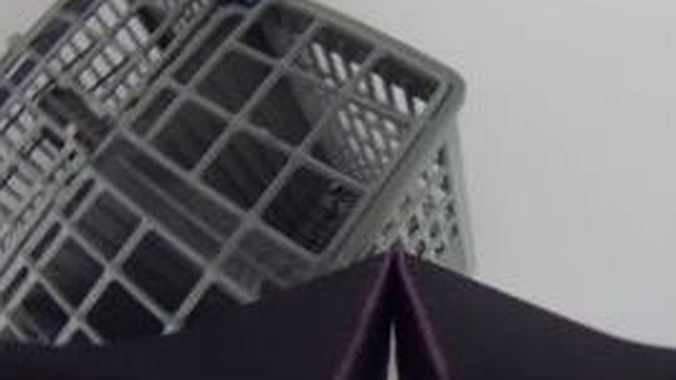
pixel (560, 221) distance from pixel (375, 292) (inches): 6.5
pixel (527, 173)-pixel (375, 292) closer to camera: pixel (375, 292)
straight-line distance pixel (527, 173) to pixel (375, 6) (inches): 5.1
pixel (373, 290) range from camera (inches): 3.4
